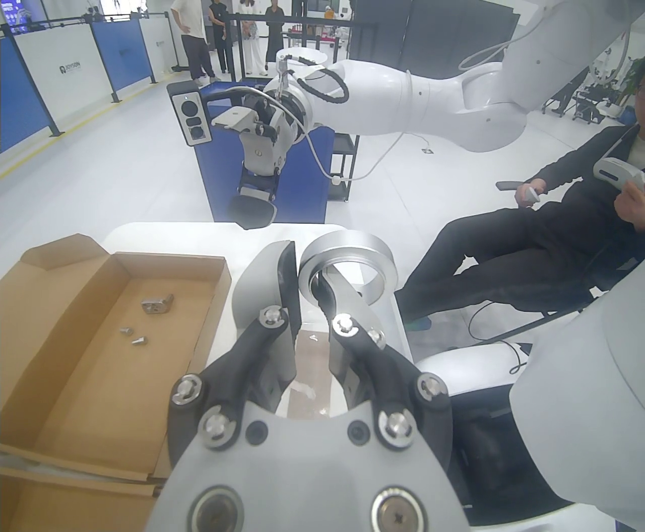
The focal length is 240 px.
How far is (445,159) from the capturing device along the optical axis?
279.4 centimetres

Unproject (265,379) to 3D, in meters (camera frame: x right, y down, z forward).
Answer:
(-0.016, 0.038, 0.081)

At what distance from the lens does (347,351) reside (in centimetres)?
8.3

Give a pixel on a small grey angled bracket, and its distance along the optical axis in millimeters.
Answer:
(156,304), 417 millimeters

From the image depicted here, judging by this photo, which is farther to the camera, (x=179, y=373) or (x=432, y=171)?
(x=432, y=171)

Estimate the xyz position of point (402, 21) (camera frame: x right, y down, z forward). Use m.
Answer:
(1.269, -3.407, 3.110)

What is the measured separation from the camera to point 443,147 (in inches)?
120.49

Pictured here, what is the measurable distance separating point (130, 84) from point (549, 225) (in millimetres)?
5872

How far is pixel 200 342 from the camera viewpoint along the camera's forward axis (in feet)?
1.157

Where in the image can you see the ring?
(373,251)

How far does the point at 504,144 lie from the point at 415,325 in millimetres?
1017

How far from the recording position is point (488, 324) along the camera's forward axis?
1282 millimetres

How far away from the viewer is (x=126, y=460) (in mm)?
279

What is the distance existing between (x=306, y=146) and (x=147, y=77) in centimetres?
539.1

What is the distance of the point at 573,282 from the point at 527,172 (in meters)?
2.748

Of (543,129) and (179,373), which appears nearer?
(179,373)

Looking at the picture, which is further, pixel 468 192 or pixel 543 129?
pixel 543 129

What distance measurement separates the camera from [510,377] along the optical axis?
701 millimetres

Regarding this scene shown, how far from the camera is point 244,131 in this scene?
0.876ft
